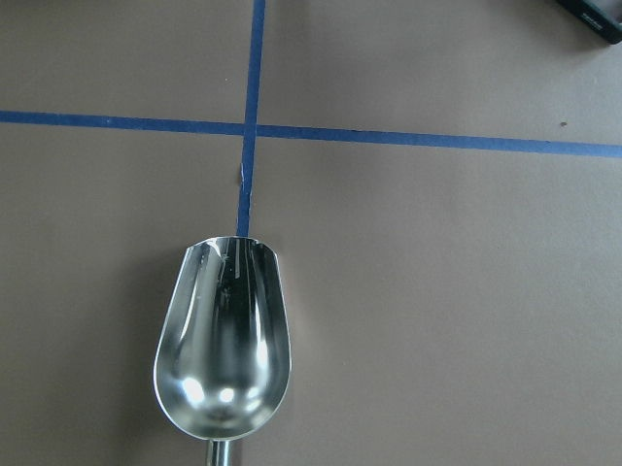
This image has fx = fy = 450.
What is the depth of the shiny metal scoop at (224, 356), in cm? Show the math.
Physical span ≈ 14.9 cm
Endpoints: (204, 439), (254, 239)
Span in pixels = √((254 - 204)² + (439 - 239)²) = 206 px
Depth = focal length · physical span / span in pixels = 450 · 14.9 / 206 = 32.5 cm
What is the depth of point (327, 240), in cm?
36.7
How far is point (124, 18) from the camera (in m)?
0.382
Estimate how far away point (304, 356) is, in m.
0.362
